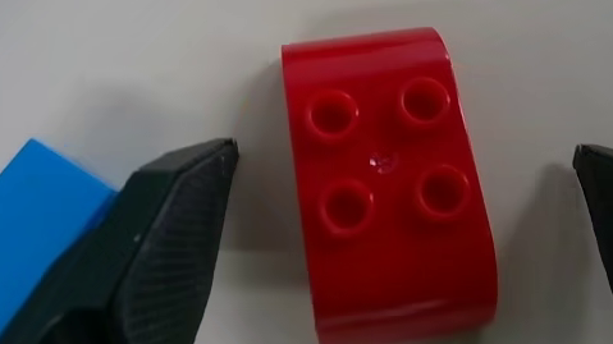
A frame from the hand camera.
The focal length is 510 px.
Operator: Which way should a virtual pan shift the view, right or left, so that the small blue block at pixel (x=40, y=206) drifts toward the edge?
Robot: right
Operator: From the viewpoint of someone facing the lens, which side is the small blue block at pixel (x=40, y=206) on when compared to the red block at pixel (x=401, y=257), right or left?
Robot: right
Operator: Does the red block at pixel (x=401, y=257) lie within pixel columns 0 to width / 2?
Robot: no
